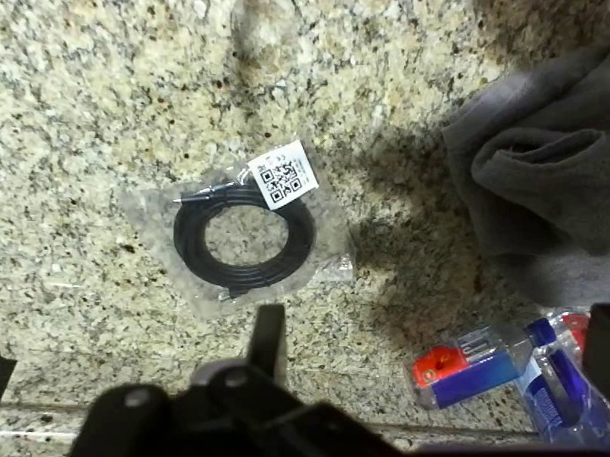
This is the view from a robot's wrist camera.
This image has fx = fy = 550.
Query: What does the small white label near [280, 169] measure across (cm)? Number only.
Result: 4.9
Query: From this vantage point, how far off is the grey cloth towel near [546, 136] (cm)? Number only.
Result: 44.1
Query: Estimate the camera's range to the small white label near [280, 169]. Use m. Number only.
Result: 0.487
